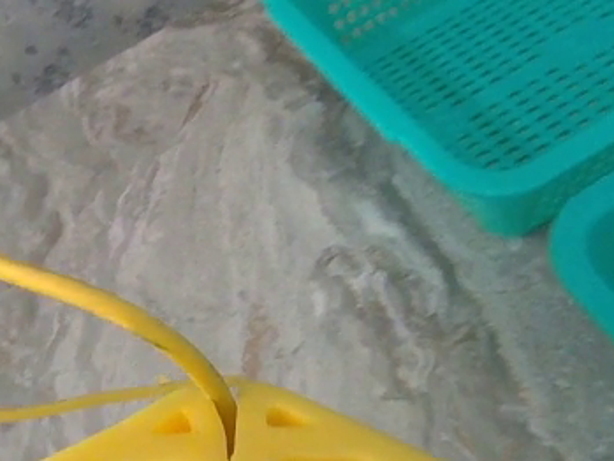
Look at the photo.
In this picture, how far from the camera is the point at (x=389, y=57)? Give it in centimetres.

50.9 centimetres

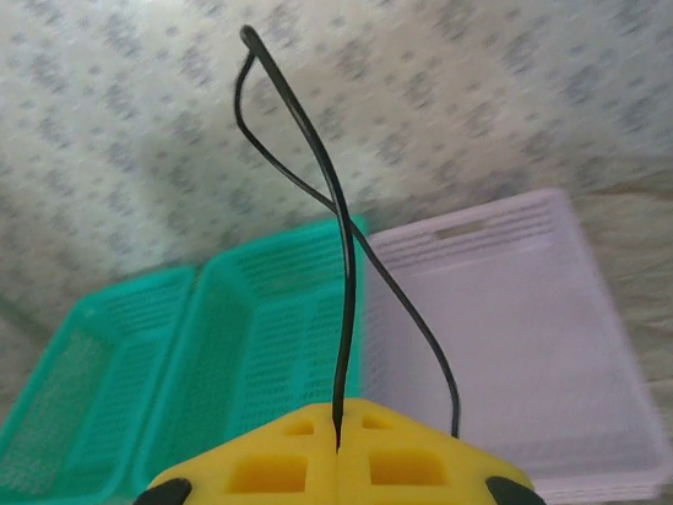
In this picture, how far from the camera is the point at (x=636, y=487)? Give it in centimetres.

35.0 centimetres

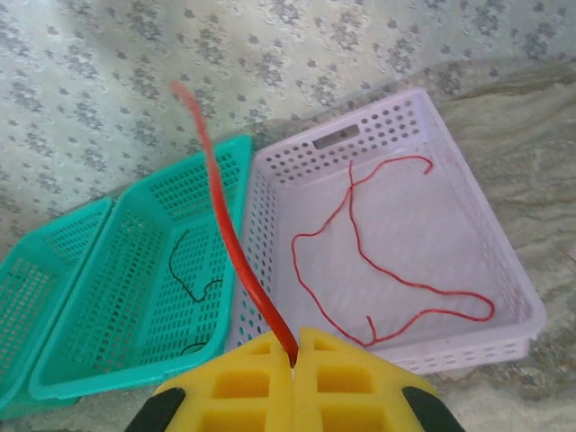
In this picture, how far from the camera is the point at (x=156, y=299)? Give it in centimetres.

54.1 centimetres

